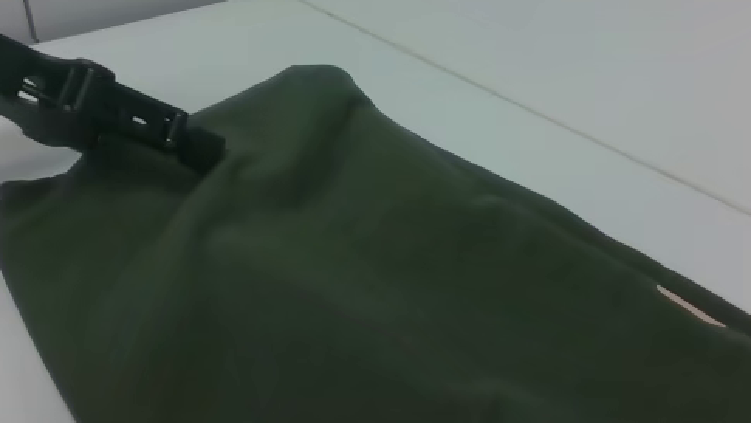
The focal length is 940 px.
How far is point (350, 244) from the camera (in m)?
0.422
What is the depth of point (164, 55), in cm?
67.7
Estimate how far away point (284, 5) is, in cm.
75.4
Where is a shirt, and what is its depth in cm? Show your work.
Position in the image: (390, 316)
Opposite edges: (17, 306), (726, 306)
Size in the image = 726 - 17 = 709 px
True size: about 29.4 cm
Depth = focal length * true size / size in the image = 940 * 29.4 / 709 = 39.0 cm
